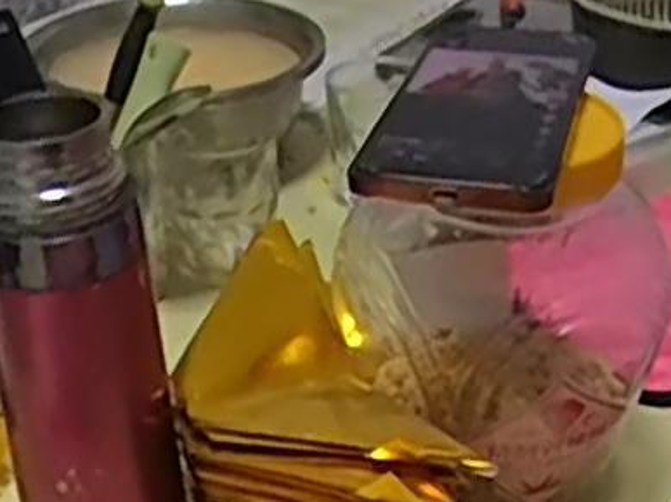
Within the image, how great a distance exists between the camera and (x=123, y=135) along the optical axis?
67.8cm

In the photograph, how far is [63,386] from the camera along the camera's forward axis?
0.466m

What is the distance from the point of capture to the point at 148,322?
47.9 cm

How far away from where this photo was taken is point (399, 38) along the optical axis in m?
1.105

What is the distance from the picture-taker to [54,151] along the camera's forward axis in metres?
0.430

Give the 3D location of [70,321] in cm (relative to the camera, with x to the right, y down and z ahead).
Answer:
(-10.0, 2.7, 45.5)

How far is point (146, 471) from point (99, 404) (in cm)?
4.3

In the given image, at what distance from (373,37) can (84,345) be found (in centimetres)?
69.3

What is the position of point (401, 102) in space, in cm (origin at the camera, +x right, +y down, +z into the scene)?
(2.7, -6.0, 47.9)

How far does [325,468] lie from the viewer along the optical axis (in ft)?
1.508

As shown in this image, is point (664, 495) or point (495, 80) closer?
point (495, 80)

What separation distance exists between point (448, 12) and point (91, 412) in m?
0.753

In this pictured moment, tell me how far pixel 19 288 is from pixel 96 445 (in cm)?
7.6

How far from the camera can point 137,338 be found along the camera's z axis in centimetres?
47.8

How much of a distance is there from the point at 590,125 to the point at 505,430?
13.4cm

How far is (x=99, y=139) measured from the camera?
439 millimetres

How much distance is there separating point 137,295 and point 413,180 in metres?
0.123

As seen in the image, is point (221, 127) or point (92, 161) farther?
point (221, 127)

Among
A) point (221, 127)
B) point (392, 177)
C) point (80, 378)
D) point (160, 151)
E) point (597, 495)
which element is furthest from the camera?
point (221, 127)

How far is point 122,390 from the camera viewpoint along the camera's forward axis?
47.9cm

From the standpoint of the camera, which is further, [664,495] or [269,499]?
[664,495]

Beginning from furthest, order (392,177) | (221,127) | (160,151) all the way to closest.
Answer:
(221,127) > (160,151) > (392,177)

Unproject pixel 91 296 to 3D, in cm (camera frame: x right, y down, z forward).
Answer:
(-9.2, 1.7, 45.4)
